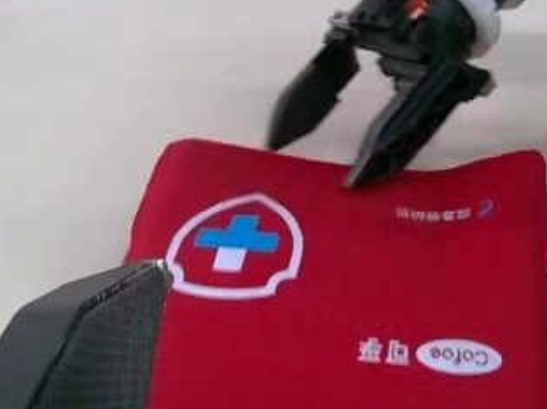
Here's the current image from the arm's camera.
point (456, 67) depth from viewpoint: 32 centimeters
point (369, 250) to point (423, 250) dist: 2 centimeters
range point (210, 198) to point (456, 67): 13 centimeters
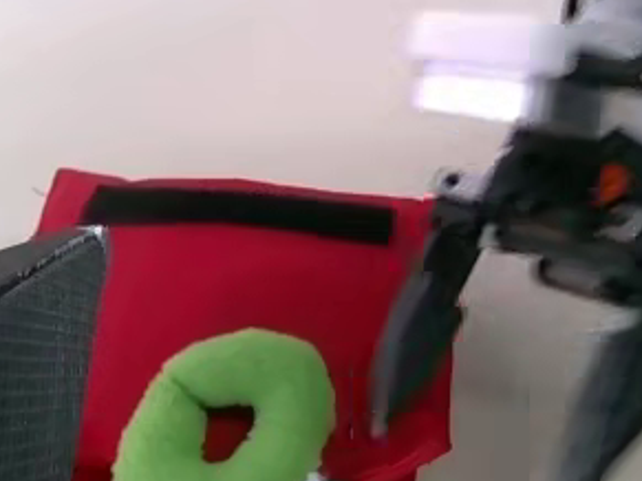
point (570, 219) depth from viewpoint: 26 centimeters
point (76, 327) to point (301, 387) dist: 19 centimeters
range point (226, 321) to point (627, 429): 14 centimeters
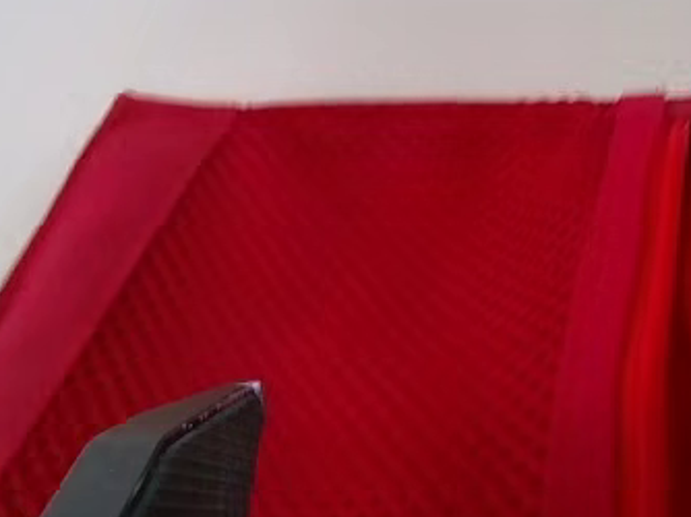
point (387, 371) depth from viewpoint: 15 centimeters
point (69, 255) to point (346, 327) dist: 8 centimeters
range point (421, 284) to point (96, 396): 7 centimeters
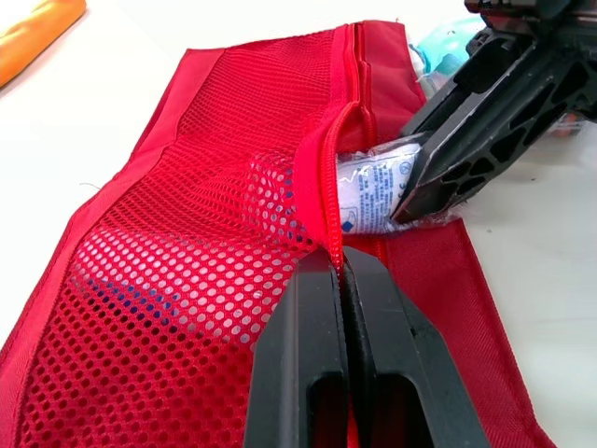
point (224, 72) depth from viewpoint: 26 centimeters
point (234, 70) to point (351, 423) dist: 25 centimeters
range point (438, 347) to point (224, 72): 25 centimeters
